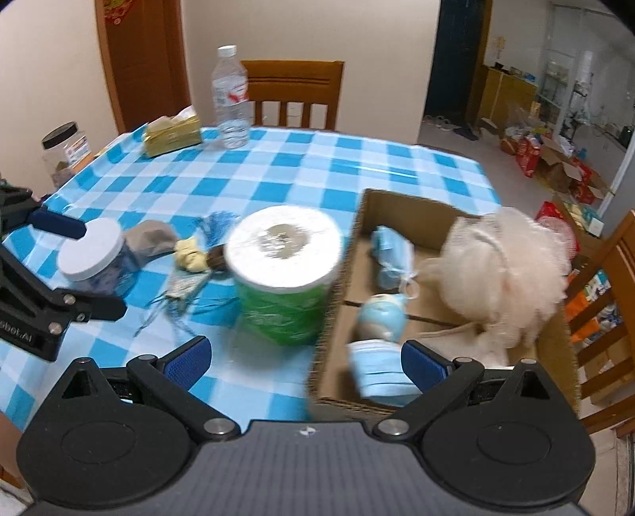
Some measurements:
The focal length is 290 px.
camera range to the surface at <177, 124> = 562 millimeters
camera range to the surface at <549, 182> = 2147 millimeters
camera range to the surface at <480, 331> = 257 millimeters
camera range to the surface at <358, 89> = 1783 millimeters
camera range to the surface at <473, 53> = 2529 millimeters
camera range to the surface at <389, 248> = 297 millimeters
